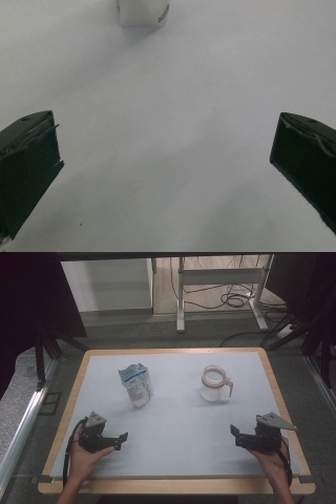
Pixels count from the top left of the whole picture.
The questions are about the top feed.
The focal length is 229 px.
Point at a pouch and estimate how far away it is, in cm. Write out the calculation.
Pixel: (144, 11)
Endpoints: (119, 13), (167, 13)
Size in pixels = 167 - 119 = 48 px
Real size ≈ 3.9 cm
Distance from the camera = focal length × real size / size in pixels = 229 × 3.9 / 48 = 18.6 cm
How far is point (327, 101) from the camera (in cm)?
16.7
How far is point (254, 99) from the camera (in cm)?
16.1
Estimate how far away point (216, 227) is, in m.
0.118
